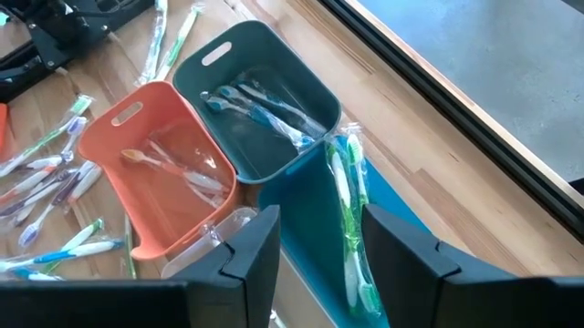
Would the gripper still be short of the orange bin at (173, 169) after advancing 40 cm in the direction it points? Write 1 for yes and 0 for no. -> 0
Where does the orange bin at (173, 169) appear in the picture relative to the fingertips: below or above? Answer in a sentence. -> In the picture, the orange bin at (173, 169) is above the fingertips.
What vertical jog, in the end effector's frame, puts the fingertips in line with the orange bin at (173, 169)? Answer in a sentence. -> For the arm to point straight at the orange bin at (173, 169), its up/down shift in the gripper's own frame is 9.0 cm down.
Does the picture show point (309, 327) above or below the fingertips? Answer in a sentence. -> In the picture, point (309, 327) is below the fingertips.
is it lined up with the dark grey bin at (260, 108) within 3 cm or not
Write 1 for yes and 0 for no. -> 0
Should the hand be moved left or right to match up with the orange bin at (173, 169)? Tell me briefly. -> My answer: left.
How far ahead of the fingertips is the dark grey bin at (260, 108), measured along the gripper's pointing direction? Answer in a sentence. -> The dark grey bin at (260, 108) is 30.4 cm ahead.
